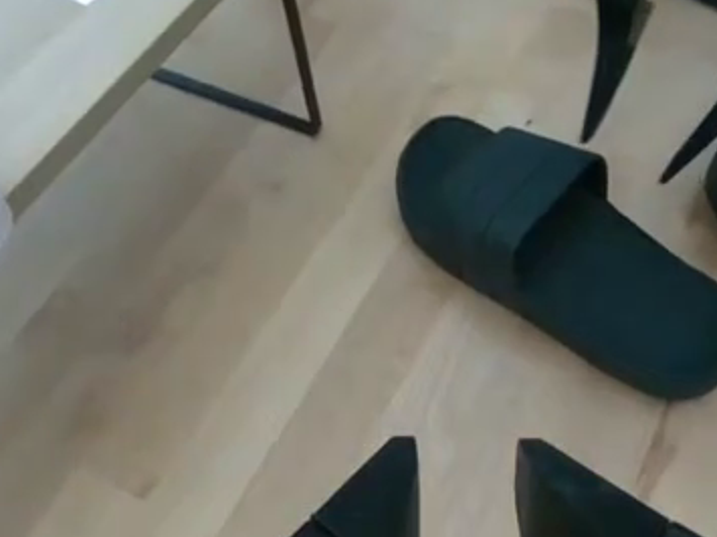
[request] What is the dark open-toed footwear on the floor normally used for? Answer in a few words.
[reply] Wearing on a foot
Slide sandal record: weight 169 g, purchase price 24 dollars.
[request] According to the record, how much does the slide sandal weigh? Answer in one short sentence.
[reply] The slide sandal weighs 169 g.
[request] left or right of the jaws: the point located at x=27, y=71
[reply] Left
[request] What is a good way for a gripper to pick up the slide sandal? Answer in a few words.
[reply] Grip it by the strap
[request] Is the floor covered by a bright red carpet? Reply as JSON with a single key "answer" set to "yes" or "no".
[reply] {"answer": "no"}
